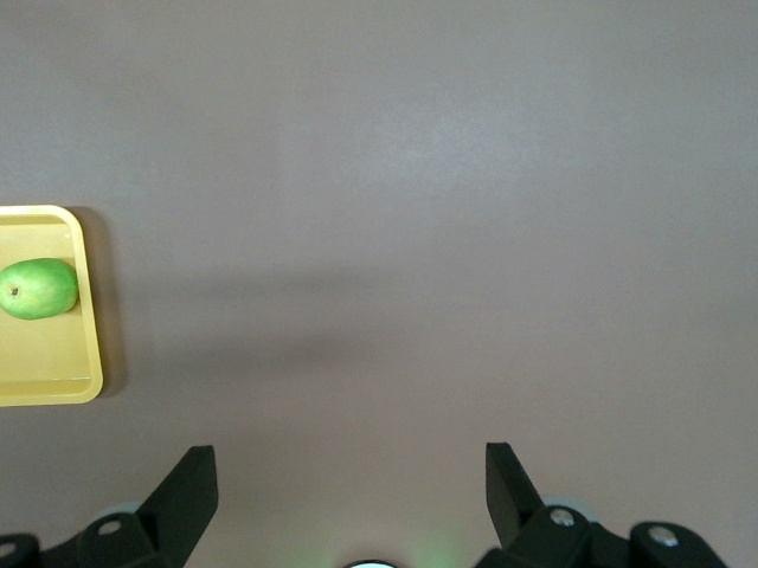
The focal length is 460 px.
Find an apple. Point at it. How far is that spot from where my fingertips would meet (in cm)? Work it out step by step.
Where the fingertips would meet: at (351, 452), depth ≈ 16.4 cm
Apple: at (38, 286), depth ≈ 54.6 cm
Forward = object depth − fingertip depth = 54.6 − 16.4 = 38.2 cm
Right of the fingertips ≈ -40.2 cm
Down from the fingertips ≈ -5.8 cm
Distance = √(forward² + right² + down²) = √(38.2² + (-40.2)² + (-5.8)²) = 55.8 cm
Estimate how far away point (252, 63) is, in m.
0.56
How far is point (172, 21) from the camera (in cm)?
55.6
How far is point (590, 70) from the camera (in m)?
0.57
